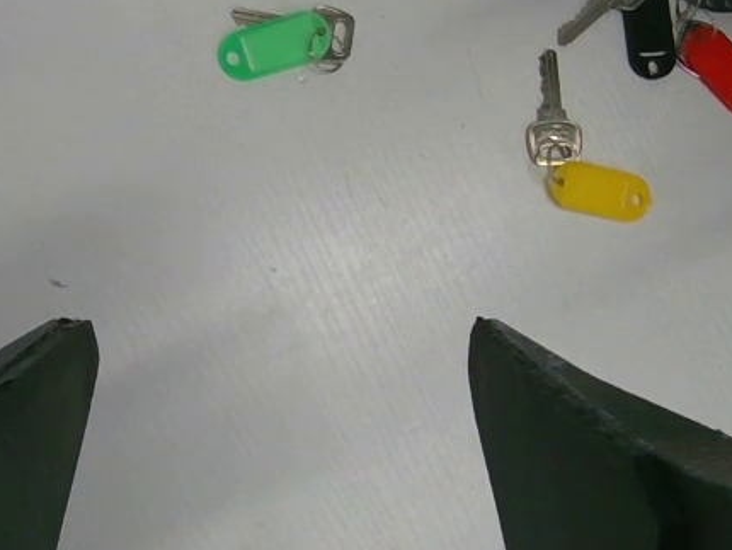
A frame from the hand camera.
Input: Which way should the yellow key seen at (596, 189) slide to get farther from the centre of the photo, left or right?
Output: right
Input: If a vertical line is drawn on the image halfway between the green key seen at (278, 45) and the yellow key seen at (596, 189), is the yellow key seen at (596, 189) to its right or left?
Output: right
